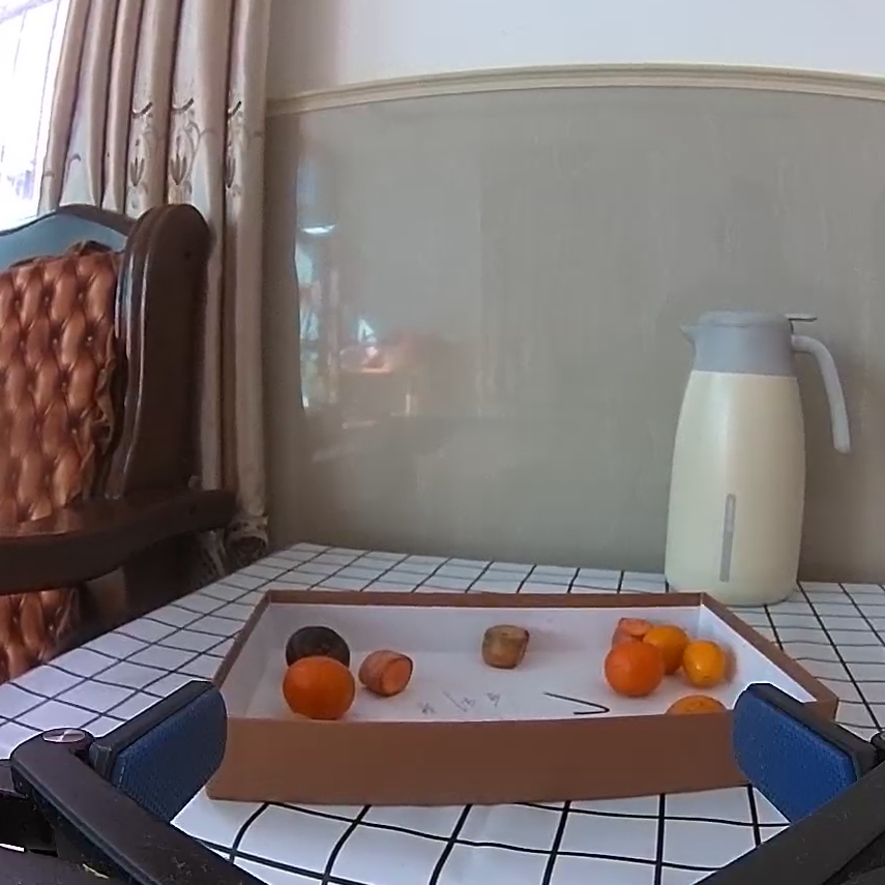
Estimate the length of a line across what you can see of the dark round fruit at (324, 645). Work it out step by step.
Physical span ≈ 4.1 cm
Opposite edges: (286, 645), (348, 646)
Span in the image = √((348 − 286)² + (646 − 645)²) = 62 px
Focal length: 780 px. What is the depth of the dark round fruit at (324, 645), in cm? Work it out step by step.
Depth = focal length × physical span / span in the image = 780 × 4.1 / 62 = 51.6 cm
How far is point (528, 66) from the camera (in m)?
0.80
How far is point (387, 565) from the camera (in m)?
0.82
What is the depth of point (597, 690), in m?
0.50
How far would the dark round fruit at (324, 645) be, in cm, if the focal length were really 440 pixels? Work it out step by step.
Depth = focal length × physical span / span in the image = 440 × 4.1 / 62 = 29.1 cm
